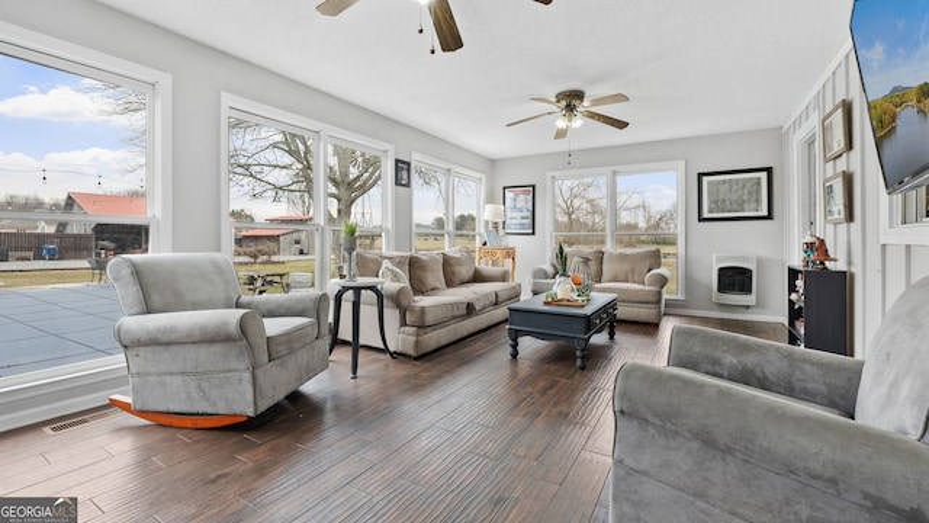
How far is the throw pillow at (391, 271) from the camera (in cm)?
381.1
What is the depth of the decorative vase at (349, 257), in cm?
320.7
